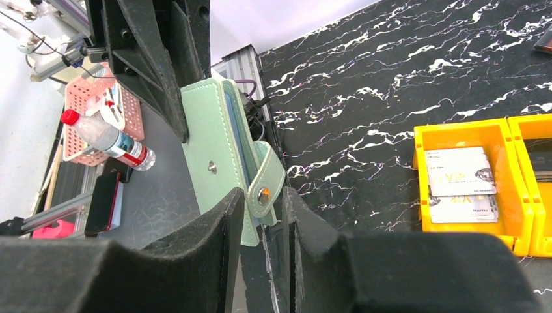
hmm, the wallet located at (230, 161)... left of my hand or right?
Easy: left.
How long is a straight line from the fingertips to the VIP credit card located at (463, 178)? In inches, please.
roughly 16 in
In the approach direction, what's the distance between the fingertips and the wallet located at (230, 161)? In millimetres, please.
Roughly 23 mm.
